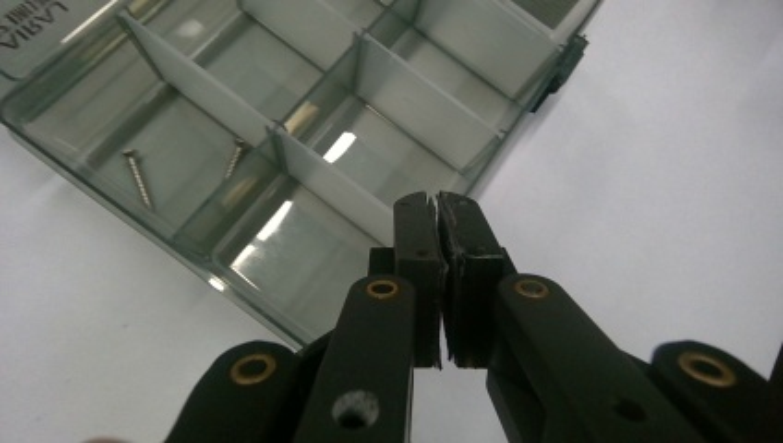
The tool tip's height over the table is 61 mm.
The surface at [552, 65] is 40 mm above the table.
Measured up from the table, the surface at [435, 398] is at 0 mm.
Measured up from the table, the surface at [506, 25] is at 36 mm.
